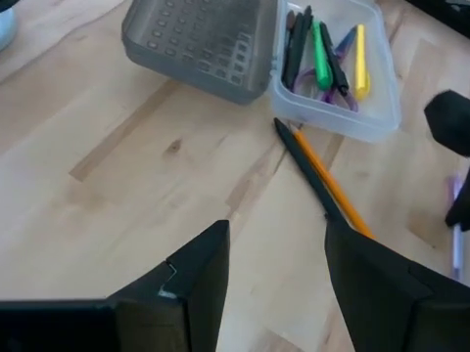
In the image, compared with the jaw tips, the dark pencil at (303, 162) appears higher.
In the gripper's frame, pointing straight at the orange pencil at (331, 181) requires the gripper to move down.
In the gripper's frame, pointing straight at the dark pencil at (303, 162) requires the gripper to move down.
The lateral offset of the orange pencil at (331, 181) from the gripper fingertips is 2.6 inches right.
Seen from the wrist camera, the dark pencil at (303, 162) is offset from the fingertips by 1.5 inches right.
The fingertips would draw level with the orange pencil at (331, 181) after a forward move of 7.1 inches.
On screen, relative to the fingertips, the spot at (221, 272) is lower.
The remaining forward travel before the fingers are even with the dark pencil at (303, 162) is 7.3 inches.
